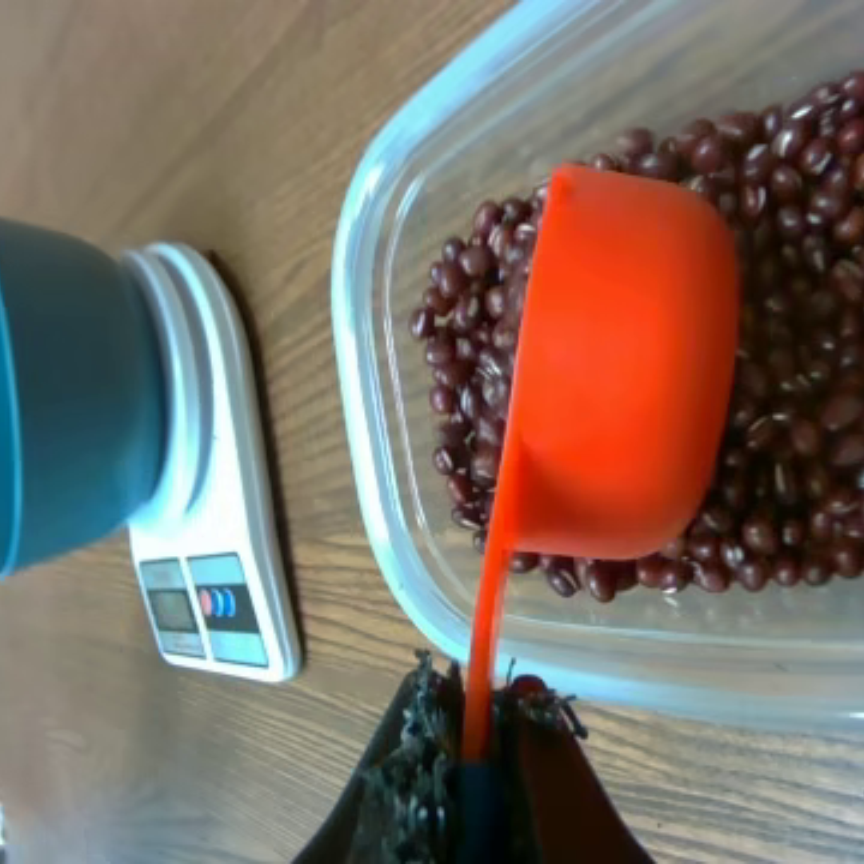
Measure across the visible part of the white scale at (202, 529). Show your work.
Physical span ≈ 21.3 cm
Edge pixels: (155, 243), (228, 674)
Apparent span = √((228 − 155)² + (674 − 243)²) = 437 px
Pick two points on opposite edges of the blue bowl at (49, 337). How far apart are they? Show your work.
Physical span ≈ 13.8 cm
Edge pixels: (33, 227), (73, 548)
Apparent span = √((73 − 33)² + (548 − 227)²) = 323 px
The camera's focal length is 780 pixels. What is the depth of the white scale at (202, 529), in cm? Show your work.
Depth = focal length × physical span ÷ apparent span = 780 × 21.3 ÷ 437 = 38.0 cm
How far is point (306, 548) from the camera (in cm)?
34.7
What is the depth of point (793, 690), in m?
0.106
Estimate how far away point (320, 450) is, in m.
0.332
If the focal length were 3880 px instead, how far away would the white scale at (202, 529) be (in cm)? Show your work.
Depth = focal length × physical span ÷ apparent span = 3880 × 21.3 ÷ 437 = 189.1 cm
